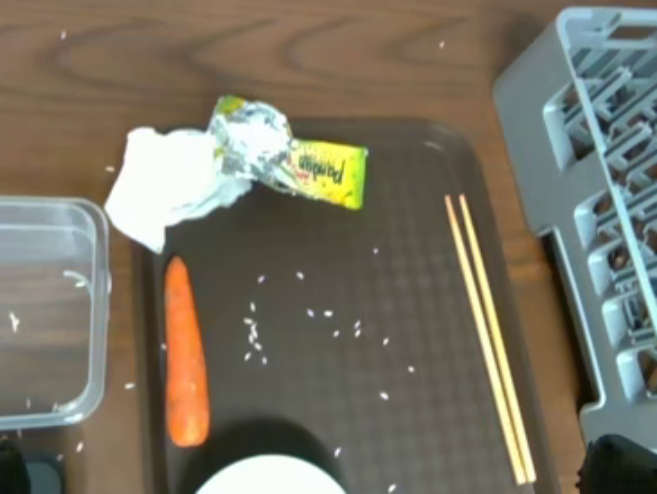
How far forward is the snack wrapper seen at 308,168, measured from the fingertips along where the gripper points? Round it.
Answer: ~40 cm
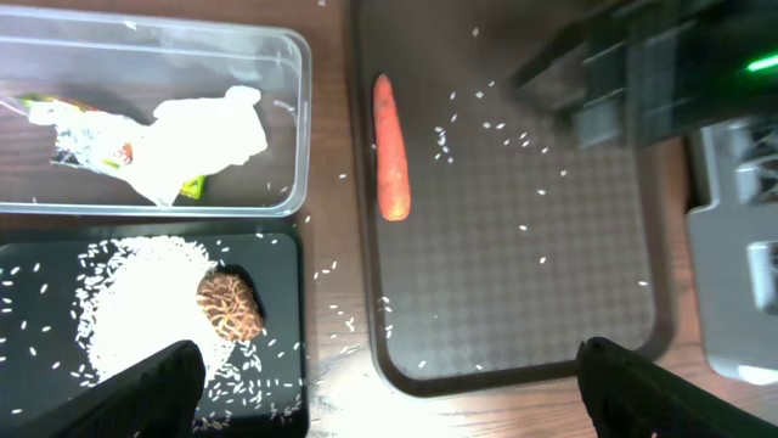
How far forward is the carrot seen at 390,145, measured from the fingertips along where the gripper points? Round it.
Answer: ~27 cm
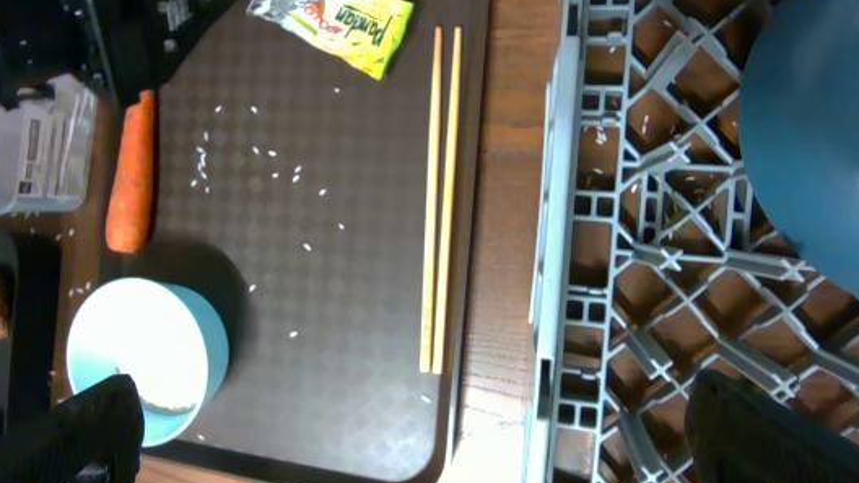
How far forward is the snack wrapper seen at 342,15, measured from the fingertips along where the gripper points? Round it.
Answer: ~34 cm
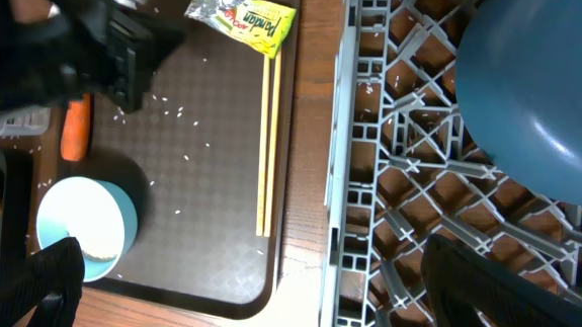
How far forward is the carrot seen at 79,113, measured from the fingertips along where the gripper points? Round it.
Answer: ~31 cm
